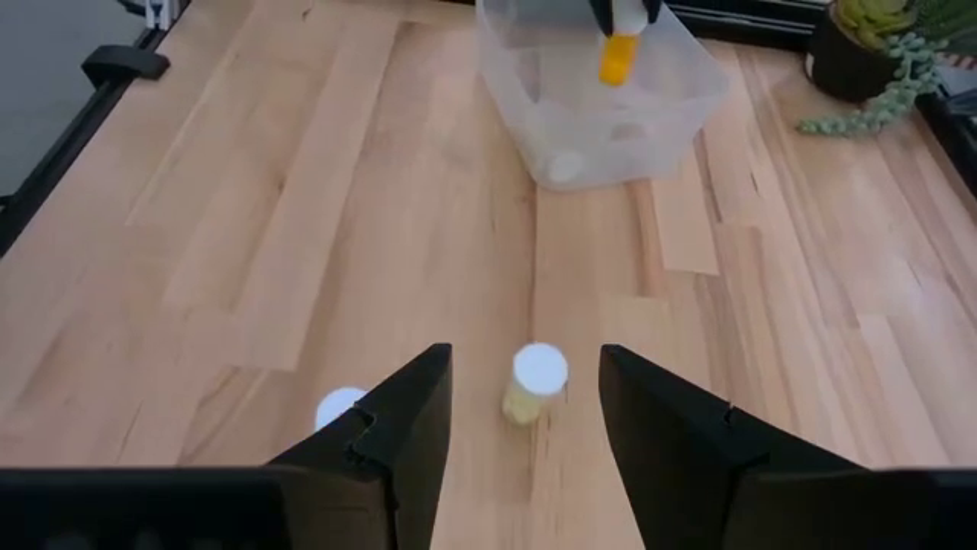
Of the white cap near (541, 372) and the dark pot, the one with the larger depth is the dark pot.
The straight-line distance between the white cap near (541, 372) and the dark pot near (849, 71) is 45 cm.
